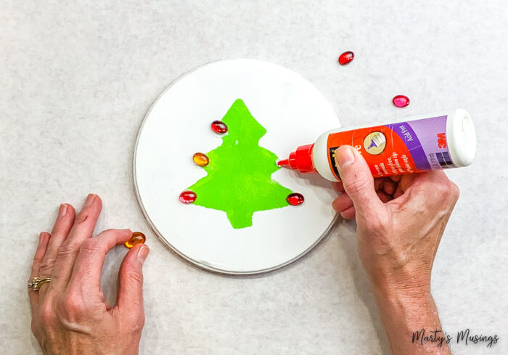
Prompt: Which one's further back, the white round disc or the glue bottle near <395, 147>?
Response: white round disc

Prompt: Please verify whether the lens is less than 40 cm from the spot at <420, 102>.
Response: no

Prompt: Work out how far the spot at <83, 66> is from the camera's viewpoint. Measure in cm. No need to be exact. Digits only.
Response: 58

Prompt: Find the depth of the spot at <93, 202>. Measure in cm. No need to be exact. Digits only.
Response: 55

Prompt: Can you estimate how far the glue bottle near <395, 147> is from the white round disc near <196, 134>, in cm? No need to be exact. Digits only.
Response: 19

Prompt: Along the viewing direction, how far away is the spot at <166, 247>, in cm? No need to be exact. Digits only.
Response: 56

